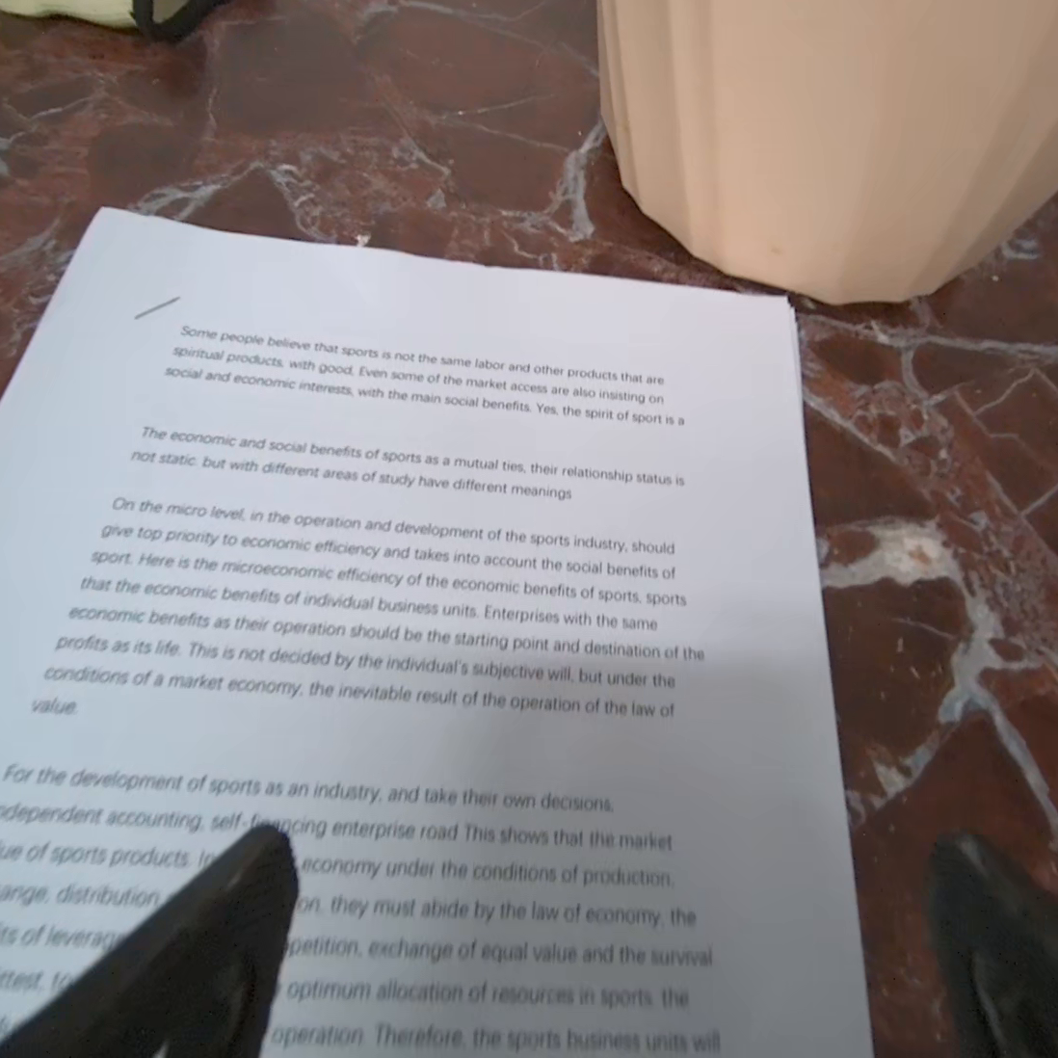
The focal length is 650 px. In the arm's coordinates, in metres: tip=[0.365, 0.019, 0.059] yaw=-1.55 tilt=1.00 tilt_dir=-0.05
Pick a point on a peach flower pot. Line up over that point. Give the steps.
Peach flower pot: at (905, 82)
Going straight down, the gripper lands at: (586, 867)
Error right in the image: about 0.062 m
Error up in the image: about 0.141 m
Image right, in the arm's axes = (cos(yaw), sin(yaw)) = (cos(-1.55), sin(-1.55)) = (0.021, -1.000)
Image up, in the arm's axes = (-sin(yaw), cos(yaw)) = (1.000, 0.021)
Move = error right * image right + error up * image up = 0.062 * (0.021, -1.000) + 0.141 * (1.000, 0.021) = (0.142, -0.059) m
Goal = tip + move = (0.365, 0.019) + (0.142, -0.059) = (0.507, -0.040) m
Length of the move = sqrt(0.142^2 + (-0.059)^2) = 0.154 m
Lined up already (within 0.02 m)? 0.154 >= 0.02, so no
